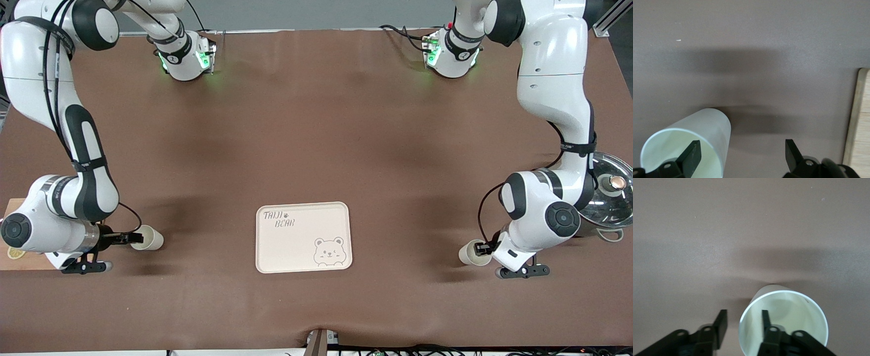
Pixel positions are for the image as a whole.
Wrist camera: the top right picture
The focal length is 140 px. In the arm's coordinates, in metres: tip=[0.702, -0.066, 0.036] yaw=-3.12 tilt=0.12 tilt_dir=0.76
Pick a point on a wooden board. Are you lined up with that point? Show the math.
Wooden board: pixel (858, 122)
Spot straight below the gripper: (746, 127)
Offset right in the picture ≈ 0.139 m
Offset up in the picture ≈ 0.016 m
Picture right, in the arm's axes = (cos(yaw), sin(yaw)) = (cos(-3.12), sin(-3.12)) = (-1.000, -0.022)
Picture up, in the arm's axes = (-sin(yaw), cos(yaw)) = (0.022, -1.000)
Move = offset right * picture right + offset up * picture up = 0.139 * (-1.000, -0.022) + 0.016 * (0.022, -1.000) = (-0.139, -0.019) m
Goal = tip + move = (0.702, -0.066) + (-0.139, -0.019) = (0.563, -0.085) m
Distance to move = sqrt((-0.139)^2 + (-0.019)^2) = 0.140 m
Lined up (within 0.02 m)? 0.140 >= 0.02, so no
